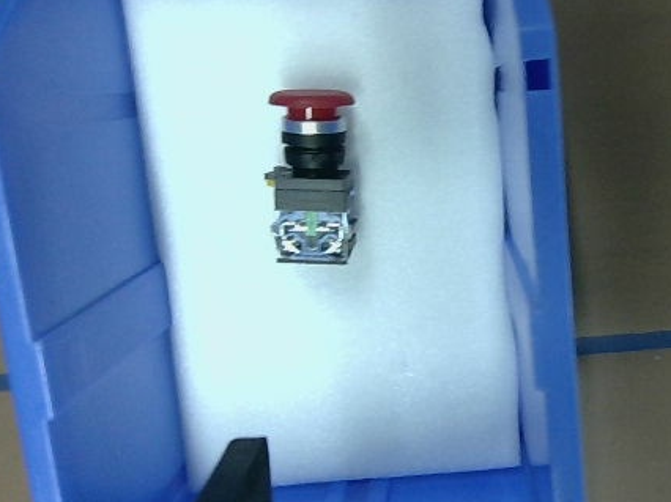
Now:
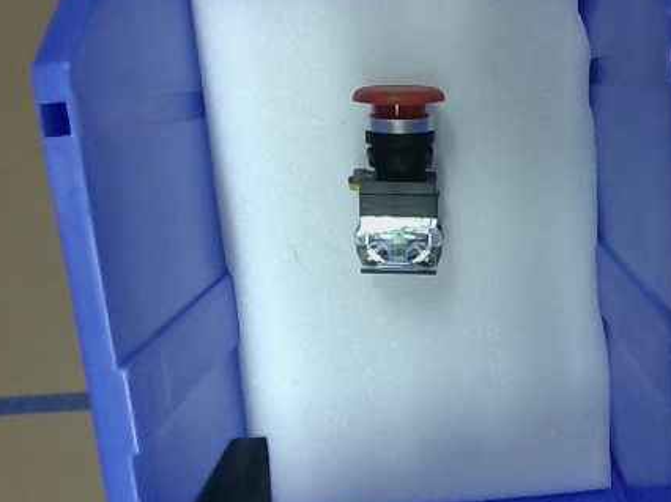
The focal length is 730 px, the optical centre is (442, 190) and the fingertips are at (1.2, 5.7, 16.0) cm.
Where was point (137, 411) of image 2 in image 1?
[52, 380]
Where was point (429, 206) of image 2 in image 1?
[339, 202]
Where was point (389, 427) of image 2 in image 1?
[312, 406]
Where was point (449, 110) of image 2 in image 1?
[364, 113]
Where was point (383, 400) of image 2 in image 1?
[305, 381]
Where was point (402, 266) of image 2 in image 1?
[315, 257]
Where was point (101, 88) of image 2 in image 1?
[22, 90]
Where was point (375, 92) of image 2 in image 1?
[288, 96]
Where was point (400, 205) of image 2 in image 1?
[313, 200]
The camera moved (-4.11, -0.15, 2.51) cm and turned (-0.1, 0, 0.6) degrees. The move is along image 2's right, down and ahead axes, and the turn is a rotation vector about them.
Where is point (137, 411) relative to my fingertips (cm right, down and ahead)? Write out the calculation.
Same point in image 1: (52, 380)
Lens distortion: small
With the camera's turn undone = (52, 380) rotated by (0.1, 0, -0.6) degrees = (54, 383)
Parallax in x = 54 - 137 = -83 px
Pixels from centre = 54 - 442 = -388 px
Depth = (focal length · move right - pixels from centre · move ahead) / parallax = (730 · (-4.11) - (-388) · 2.51) / (-83) = (-3000.3 - (-973.88)) / (-83) = -2026.42 / (-83) = 24.4 cm
Right of the camera = (x - centre x) · depth / focal length = (137 - 442) · 24.4 / 730 = -10.2 cm
Down from the camera = (y - centre y) · depth / focal length = (411 - 190) · 24.4 / 730 = 7.4 cm
Offset = (right, down, depth) - fingertips = (-10.2, 7.4, 24.4) - (1.2, 5.7, 16.0) = (-11.4, 1.7, 8.4) cm
Between the fingers? no
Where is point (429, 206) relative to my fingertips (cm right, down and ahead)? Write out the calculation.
Same point in image 1: (339, 202)
Lens distortion: small
With the camera's turn undone = (339, 202) rotated by (0.1, 0, -0.6) degrees = (339, 202)
Parallax in x = 339 - 429 = -90 px
Pixels from centre = 339 - 442 = -103 px
Depth = (focal length · move right - pixels from centre · move ahead) / parallax = (730 · (-4.11) - (-103) · 2.51) / (-90) = (-3000.3 - (-258.53)) / (-90) = -2741.77 / (-90) = 30.5 cm
Right of the camera = (x - centre x) · depth / focal length = (429 - 442) · 30.5 / 730 = -0.5 cm
Down from the camera = (y - centre y) · depth / focal length = (206 - 190) · 30.5 / 730 = 0.7 cm
Offset = (right, down, depth) - fingertips = (-0.5, 0.7, 30.5) - (1.2, 5.7, 16.0) = (-1.7, -5.0, 14.5) cm
Between the fingers? no
